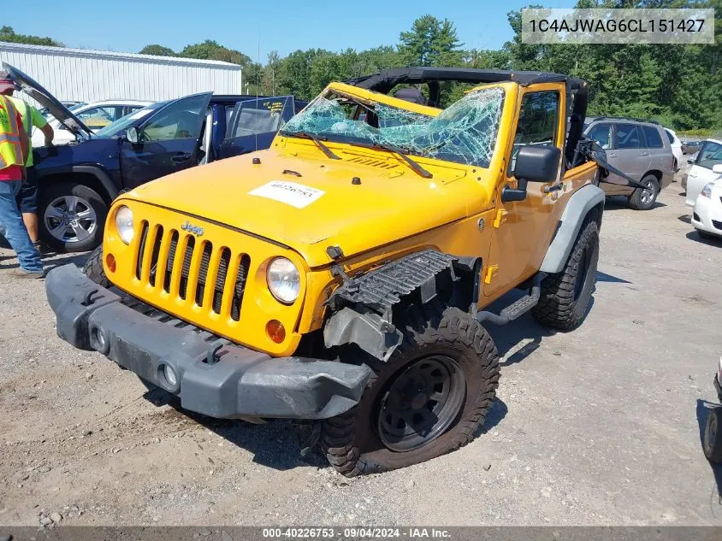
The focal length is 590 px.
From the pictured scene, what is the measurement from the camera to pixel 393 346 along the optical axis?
257cm

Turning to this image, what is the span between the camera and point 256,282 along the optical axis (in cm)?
274

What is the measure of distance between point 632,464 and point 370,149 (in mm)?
2539

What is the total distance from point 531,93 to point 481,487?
256cm

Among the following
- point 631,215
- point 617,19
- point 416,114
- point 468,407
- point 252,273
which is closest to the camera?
point 252,273

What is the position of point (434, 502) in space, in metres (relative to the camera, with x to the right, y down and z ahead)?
(0.38, 1.20, 3.05)

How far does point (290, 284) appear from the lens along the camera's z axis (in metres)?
2.69

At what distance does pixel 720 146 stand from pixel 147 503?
40.8ft

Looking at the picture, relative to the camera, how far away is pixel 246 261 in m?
2.80

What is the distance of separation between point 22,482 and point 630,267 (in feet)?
23.9

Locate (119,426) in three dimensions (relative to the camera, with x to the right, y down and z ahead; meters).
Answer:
(-1.46, 0.94, 3.56)

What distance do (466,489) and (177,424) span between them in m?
1.76

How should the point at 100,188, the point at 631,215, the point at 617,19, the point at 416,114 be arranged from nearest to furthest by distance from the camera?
1. the point at 416,114
2. the point at 100,188
3. the point at 631,215
4. the point at 617,19

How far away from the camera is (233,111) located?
25.7ft

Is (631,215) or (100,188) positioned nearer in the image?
(100,188)

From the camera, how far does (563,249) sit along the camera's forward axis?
4618mm

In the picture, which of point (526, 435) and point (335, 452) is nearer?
point (335, 452)

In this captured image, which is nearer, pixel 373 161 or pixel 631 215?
pixel 373 161

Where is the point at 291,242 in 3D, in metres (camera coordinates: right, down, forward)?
(-0.31, -0.13, 2.64)

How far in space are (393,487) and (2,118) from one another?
17.0 ft

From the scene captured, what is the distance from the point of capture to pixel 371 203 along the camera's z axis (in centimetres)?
308

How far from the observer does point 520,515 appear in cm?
301

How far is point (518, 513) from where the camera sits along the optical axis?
3026 mm
